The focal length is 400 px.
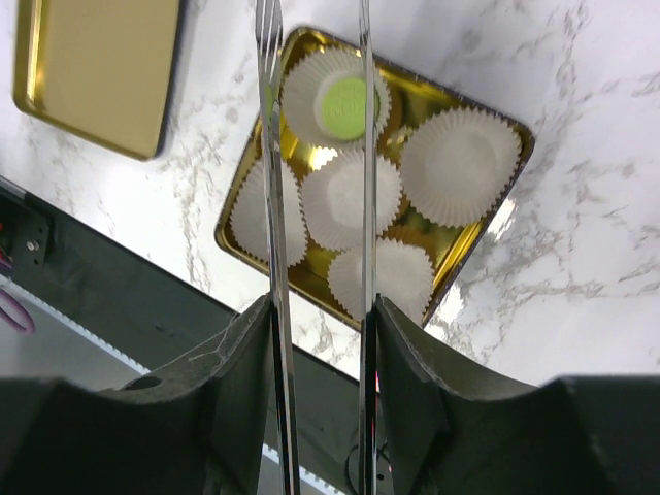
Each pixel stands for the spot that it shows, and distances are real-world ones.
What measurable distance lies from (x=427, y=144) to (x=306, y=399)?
25.4 centimetres

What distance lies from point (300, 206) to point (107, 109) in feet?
0.74

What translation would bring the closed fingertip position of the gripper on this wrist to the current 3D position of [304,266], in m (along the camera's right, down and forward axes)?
(-0.017, -0.006, 0.173)

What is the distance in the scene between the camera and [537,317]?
0.981 feet

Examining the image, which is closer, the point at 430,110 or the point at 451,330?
the point at 430,110

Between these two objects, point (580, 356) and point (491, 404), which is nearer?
point (491, 404)

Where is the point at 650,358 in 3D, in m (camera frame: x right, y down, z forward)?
(0.226, 0.077, 0.280)

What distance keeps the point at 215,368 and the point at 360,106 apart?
9.61 inches

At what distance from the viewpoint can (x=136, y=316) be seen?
426 mm

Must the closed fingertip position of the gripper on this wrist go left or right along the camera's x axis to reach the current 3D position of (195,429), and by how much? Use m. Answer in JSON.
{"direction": "left", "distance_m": 0.018}

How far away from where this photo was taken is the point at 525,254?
292 mm

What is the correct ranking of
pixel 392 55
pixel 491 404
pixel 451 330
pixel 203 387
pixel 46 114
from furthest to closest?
pixel 46 114
pixel 451 330
pixel 392 55
pixel 203 387
pixel 491 404

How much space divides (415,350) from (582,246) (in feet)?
0.80

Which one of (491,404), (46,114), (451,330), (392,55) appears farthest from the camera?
(46,114)

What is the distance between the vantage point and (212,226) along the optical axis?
14.77 inches

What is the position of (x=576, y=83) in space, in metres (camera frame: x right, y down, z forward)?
(0.161, -0.107, 0.259)

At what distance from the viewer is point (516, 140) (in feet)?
0.81

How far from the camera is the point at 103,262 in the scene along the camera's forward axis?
0.43 m

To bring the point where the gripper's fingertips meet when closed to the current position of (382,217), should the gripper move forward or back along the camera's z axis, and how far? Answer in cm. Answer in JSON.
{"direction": "forward", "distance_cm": 13.5}

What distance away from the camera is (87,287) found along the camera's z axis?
44.1 centimetres

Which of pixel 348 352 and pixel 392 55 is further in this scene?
pixel 348 352

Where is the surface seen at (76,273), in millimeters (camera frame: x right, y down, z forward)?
(-278, 28, 442)

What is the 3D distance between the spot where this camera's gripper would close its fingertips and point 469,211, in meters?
0.16

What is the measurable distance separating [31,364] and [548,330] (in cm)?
58.6

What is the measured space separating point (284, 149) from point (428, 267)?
13.7 cm

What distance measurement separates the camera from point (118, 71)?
0.37 metres

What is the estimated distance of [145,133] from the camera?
1.219ft
